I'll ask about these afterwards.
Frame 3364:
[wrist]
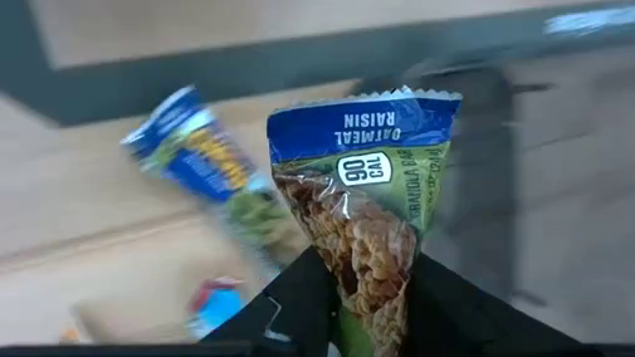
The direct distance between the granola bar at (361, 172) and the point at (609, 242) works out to 321 mm.
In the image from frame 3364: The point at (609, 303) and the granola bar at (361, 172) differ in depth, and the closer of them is the granola bar at (361, 172).
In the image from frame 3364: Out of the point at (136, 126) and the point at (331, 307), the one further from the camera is the point at (136, 126).
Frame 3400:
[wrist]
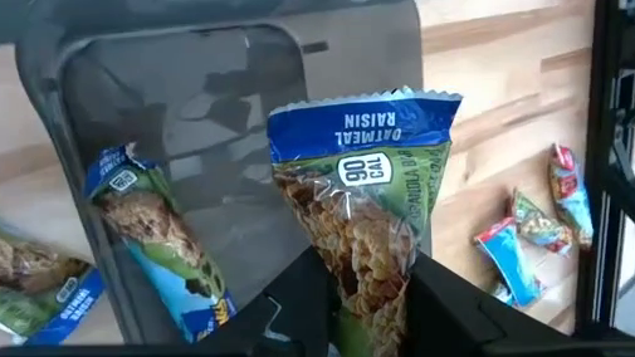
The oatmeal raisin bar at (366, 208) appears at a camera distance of 82 mm.
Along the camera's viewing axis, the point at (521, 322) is 63 mm out.
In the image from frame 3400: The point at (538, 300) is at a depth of 446 mm.
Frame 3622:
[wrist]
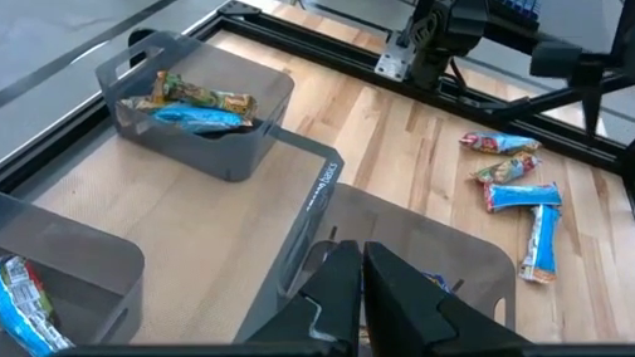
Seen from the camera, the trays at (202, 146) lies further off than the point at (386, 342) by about 375 mm.
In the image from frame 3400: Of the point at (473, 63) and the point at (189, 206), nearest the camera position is the point at (189, 206).
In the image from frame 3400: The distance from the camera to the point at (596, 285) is 482 mm.
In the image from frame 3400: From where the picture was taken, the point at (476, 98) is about 322 mm away.
